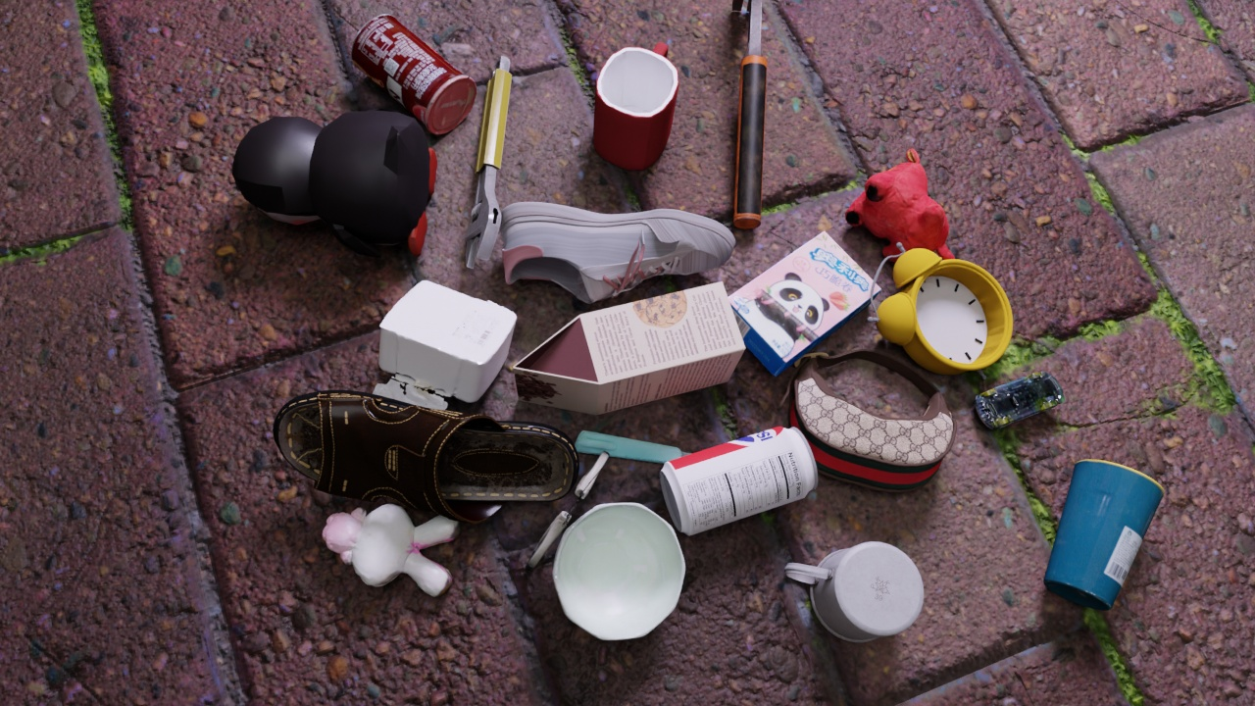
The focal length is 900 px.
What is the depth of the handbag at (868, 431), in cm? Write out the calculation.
Opposite edges: (788, 419), (953, 419)
Real span parallel to the image plane ≈ 16.0 cm
Span in pixels = 953 - 788 = 165 px
Distance = focal length × real span / span in pixels = 900 × 16.0 / 165 = 87.3 cm
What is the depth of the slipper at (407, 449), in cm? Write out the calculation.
Opposite edges: (274, 429), (575, 484)
Real span parallel to the image plane ≈ 26.8 cm
Span in pixels = √((575 - 274)² + (484 - 429)²) = 306 px
Distance = focal length × real span / span in pixels = 900 × 26.8 / 306 = 78.8 cm
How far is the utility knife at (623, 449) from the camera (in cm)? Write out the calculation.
Opposite edges: (576, 438), (680, 457)
Real span parallel to the image plane ≈ 10.2 cm
Span in pixels = √((680 - 576)² + (457 - 438)²) = 106 px
Distance = focal length × real span / span in pixels = 900 × 10.2 / 106 = 86.6 cm
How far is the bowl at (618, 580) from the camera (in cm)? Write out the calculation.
Opposite edges: (618, 502), (618, 640)
Real span parallel to the image plane ≈ 12.2 cm
Span in pixels = 640 - 502 = 138 px
Distance = focal length × real span / span in pixels = 900 × 12.2 / 138 = 79.6 cm
